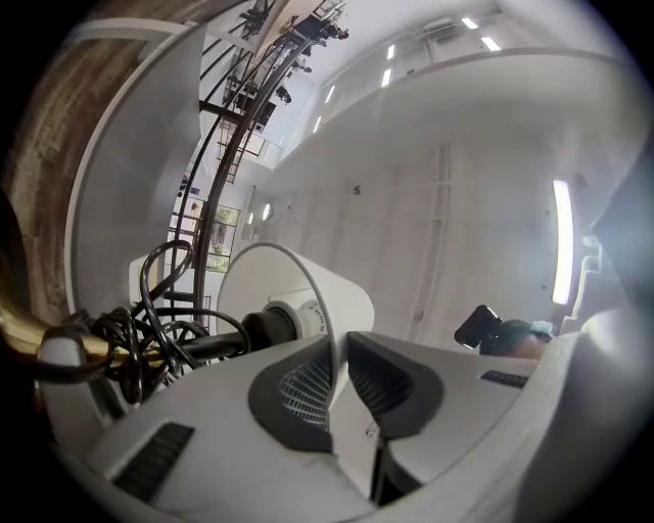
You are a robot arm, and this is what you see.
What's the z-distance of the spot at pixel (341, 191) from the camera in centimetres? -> It's roughly 358 cm from the lens.
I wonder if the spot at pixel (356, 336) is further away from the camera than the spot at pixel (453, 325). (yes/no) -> No.
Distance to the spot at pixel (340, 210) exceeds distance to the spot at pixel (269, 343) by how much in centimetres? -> 349 cm farther.
